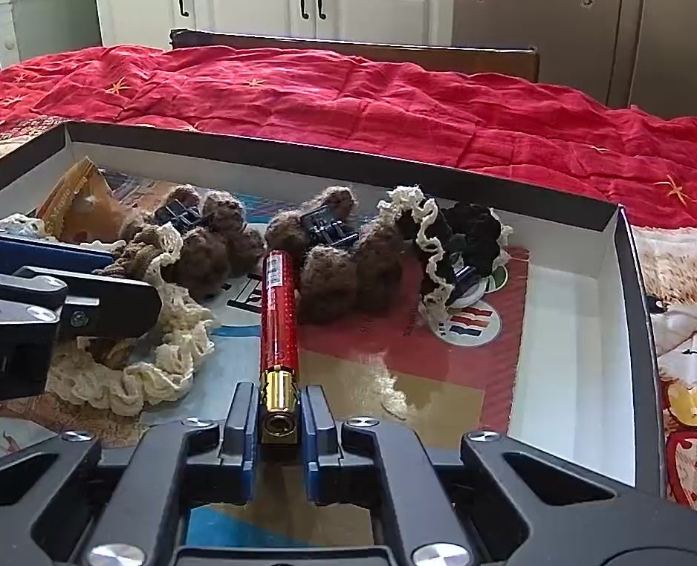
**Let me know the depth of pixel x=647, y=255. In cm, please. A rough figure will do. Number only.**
27

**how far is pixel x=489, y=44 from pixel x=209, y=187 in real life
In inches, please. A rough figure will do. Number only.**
44

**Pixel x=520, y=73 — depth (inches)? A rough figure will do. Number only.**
21

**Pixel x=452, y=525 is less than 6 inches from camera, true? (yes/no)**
Yes

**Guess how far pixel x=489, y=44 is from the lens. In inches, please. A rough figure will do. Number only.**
47

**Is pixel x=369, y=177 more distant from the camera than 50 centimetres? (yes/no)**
No

